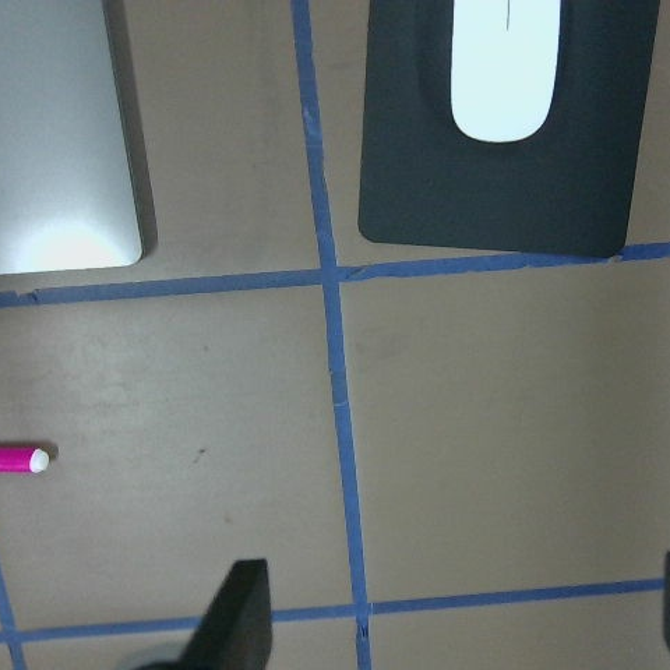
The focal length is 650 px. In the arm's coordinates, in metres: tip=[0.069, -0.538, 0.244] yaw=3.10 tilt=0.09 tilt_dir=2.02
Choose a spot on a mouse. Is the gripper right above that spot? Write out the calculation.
Mouse: at (505, 41)
Where the gripper would land: (418, 355)
Gap right in the image ≈ 0.052 m
Gap up in the image ≈ 0.180 m
Image right, in the arm's axes = (cos(yaw), sin(yaw)) = (cos(3.10), sin(3.10)) = (-0.999, 0.042)
Image up, in the arm's axes = (-sin(yaw), cos(yaw)) = (-0.042, -0.999)
Move = gap right · image right + gap up · image up = 0.052 · (-0.999, 0.042) + 0.180 · (-0.042, -0.999) = (-0.060, -0.178) m
New position = tip + move = (0.069, -0.538) + (-0.060, -0.178) = (0.009, -0.716) m
Distance to move = √((-0.060)² + (-0.178)²) = 0.188 m
Lined up (within 0.02 m)? 0.188 ≥ 0.02, so no
